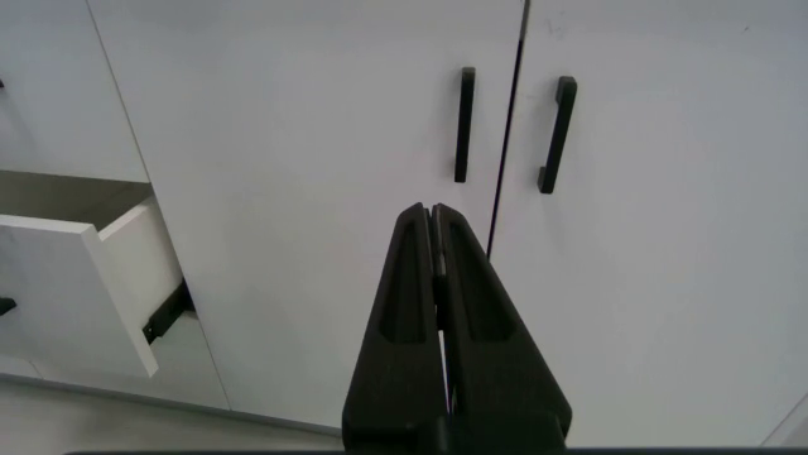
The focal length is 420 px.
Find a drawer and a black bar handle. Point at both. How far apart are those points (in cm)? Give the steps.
Drawer: pixel (91, 276), depth ≈ 44.6 cm
Black bar handle: pixel (568, 86), depth ≈ 36.2 cm
Difference in the image plane ≈ 51.1 cm
Depth difference = 44.6 - 36.2 = 8.4 cm
Distance = √(difference in the image plane² + depth difference²) = √(51.1² + 8.4²) = 51.8 cm
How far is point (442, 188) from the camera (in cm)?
45.0
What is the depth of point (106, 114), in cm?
44.5
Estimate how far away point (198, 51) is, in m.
0.40
